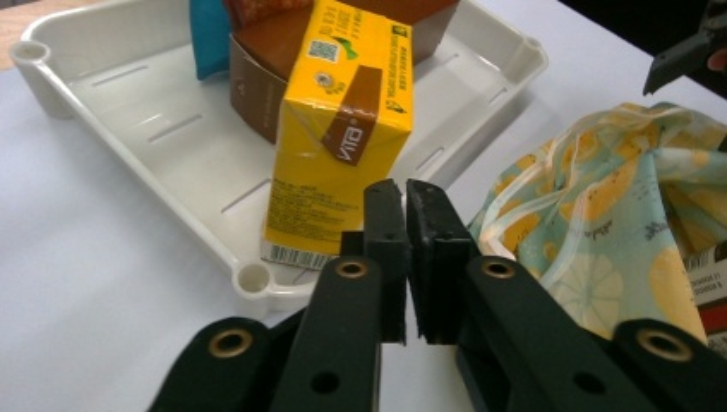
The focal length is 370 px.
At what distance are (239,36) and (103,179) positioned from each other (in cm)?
10.5

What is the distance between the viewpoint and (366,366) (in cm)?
5.1

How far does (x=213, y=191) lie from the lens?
20.7 cm

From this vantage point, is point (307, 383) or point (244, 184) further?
point (244, 184)

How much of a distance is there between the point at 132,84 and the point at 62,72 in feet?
0.113

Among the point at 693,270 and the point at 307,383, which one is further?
the point at 693,270

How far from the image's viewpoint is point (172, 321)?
16.9 cm

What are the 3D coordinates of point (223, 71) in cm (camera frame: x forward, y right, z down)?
(25.5, -9.6, -9.3)

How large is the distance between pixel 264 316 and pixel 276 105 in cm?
11.1

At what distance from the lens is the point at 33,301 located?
0.525 ft

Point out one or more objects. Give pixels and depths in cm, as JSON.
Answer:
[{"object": "carton", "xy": [343, 129], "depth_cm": 11.5}]

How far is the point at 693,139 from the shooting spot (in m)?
0.242

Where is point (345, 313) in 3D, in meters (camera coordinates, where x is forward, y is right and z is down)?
(0.061, -0.003, 0.018)

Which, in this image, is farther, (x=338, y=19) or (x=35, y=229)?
(x=35, y=229)

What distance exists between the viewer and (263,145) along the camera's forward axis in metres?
0.232

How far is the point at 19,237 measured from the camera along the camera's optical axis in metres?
0.172

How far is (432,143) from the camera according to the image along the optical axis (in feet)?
0.897

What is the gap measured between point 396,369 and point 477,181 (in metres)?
0.145
